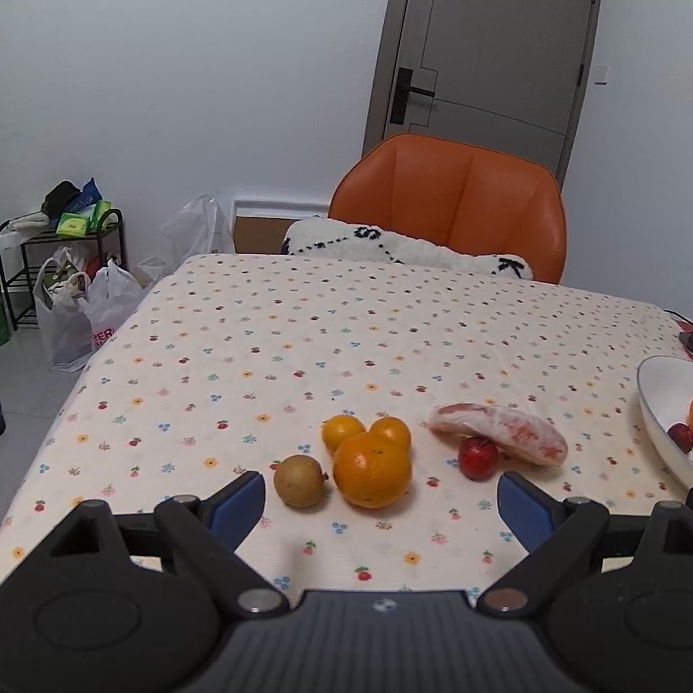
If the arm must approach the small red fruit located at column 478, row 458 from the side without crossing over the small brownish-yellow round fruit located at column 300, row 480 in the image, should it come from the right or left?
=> right
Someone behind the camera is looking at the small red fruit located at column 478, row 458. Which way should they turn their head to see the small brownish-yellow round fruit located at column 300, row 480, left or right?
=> left
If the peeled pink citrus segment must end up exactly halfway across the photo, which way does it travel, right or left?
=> left
